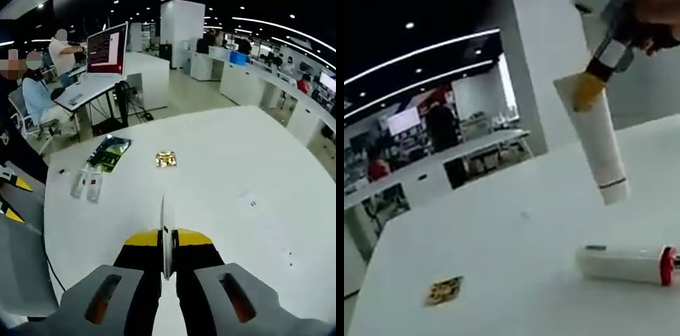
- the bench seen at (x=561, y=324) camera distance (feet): 1.0
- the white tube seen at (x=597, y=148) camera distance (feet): 1.2
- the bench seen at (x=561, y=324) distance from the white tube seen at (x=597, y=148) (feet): 0.7
